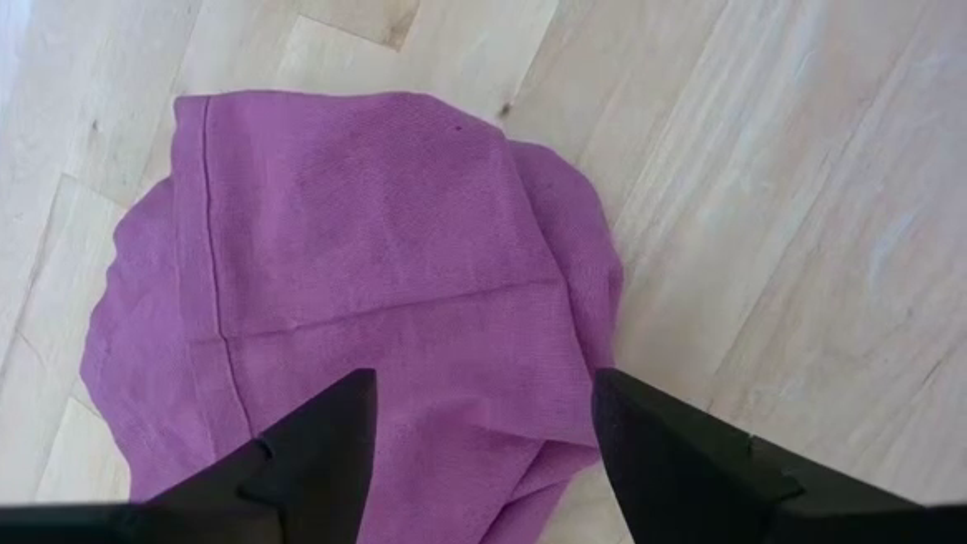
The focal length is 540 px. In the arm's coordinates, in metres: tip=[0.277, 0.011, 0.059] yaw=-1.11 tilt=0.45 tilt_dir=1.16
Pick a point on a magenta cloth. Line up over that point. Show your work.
Magenta cloth: at (372, 282)
Spot straight below the gripper: (525, 367)
Gap right in the image ~ -0.046 m
Gap up in the image ~ 0.025 m
Image right, in the arm's axes = (cos(yaw), sin(yaw)) = (cos(-1.11), sin(-1.11)) = (0.445, -0.896)
Image up, in the arm's axes = (-sin(yaw), cos(yaw)) = (0.896, 0.445)
Move = gap right * image right + gap up * image up = -0.046 * (0.445, -0.896) + 0.025 * (0.896, 0.445) = (0.002, 0.052) m
Target = tip + move = (0.277, 0.011) + (0.002, 0.052) = (0.279, 0.063) m
Distance to move = sqrt(0.002**2 + 0.052**2) = 0.052 m
Lined up already (within 0.02 m)? 0.052 >= 0.02, so no
